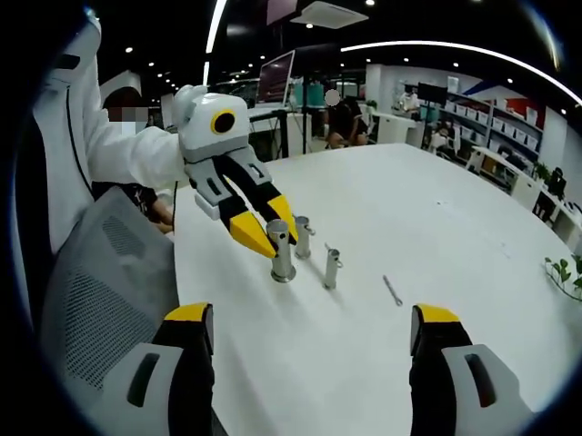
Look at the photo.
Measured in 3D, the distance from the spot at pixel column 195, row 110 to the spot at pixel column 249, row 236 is 13.1 cm.
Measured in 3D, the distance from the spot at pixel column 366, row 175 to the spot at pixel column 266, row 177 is 41.7 cm.
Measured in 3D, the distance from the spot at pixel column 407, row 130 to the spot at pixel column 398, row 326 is 396.3 cm.
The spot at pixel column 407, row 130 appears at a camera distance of 305.5 cm.
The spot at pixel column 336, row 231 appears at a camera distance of 33.6 cm.
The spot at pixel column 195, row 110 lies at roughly 13.9 cm from the camera.
